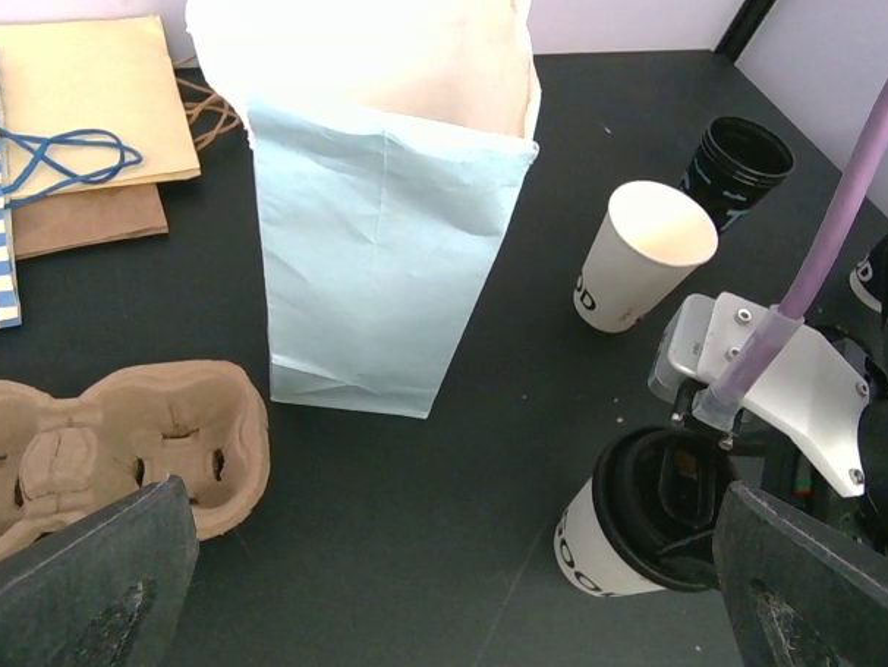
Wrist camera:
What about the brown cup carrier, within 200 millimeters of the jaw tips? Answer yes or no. No
